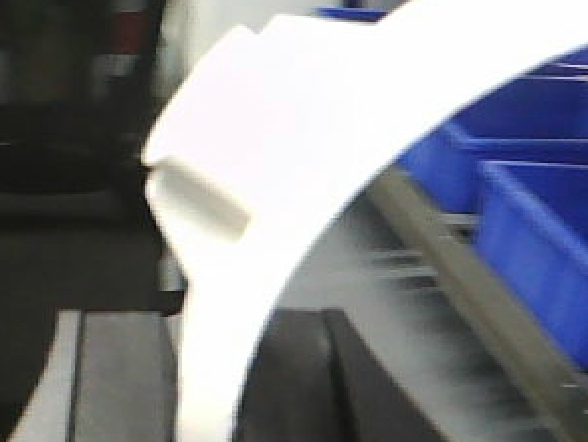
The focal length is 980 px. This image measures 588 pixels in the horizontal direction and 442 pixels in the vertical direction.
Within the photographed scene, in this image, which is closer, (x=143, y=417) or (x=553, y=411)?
(x=143, y=417)

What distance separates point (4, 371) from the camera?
1.210 metres

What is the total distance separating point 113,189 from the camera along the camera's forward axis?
1575 mm

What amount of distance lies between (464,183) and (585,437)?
1.676ft

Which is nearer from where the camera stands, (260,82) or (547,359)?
(260,82)

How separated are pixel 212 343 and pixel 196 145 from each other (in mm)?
31

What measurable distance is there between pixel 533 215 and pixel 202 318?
1.408 metres

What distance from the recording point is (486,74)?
86 millimetres

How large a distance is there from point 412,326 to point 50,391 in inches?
77.27

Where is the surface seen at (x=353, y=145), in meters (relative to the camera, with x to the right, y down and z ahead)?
(0.005, -0.007, 0.088)

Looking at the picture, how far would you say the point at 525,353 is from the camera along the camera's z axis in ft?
4.779

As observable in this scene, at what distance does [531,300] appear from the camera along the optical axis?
1479 mm

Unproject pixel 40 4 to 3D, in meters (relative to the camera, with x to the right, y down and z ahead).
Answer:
(-0.388, -0.331, 1.467)

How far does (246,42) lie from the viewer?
0.556ft

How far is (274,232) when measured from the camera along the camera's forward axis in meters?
0.089

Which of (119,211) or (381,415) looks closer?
(381,415)

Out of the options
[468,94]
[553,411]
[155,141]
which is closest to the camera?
[468,94]

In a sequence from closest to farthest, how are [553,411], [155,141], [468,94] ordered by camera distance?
[468,94], [155,141], [553,411]

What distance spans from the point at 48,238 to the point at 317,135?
1.450 m

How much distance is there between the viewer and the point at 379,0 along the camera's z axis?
2484 mm

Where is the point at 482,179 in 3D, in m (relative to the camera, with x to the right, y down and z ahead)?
(0.303, -0.070, 1.638)

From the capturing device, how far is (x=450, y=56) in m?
0.089
